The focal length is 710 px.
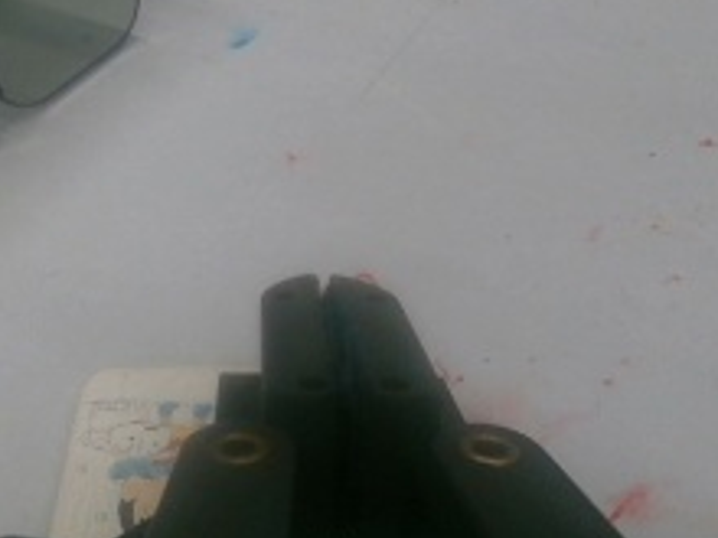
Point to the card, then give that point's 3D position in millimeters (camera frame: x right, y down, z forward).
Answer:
[138, 441], at (-39, 31, 122)

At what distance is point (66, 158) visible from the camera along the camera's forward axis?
0.179m

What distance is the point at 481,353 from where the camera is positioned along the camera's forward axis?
142mm

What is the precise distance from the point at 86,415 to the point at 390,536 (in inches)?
2.87

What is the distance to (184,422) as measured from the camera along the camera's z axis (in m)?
0.124

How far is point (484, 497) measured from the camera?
64 millimetres

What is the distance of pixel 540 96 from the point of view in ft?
0.659

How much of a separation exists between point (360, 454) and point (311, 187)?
0.348ft

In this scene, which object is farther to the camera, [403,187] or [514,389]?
[403,187]

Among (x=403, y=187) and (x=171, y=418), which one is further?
(x=403, y=187)

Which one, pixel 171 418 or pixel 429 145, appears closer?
pixel 171 418

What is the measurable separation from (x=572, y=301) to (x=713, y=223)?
0.042m

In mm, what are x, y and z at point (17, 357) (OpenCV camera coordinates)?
(-69, 18, 136)

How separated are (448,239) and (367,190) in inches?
0.95

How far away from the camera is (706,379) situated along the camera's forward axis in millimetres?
140

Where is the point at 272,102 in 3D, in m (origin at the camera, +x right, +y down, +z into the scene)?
(-0.024, -0.045, 0.196)

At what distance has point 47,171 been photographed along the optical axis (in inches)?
6.89

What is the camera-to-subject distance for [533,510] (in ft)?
0.205
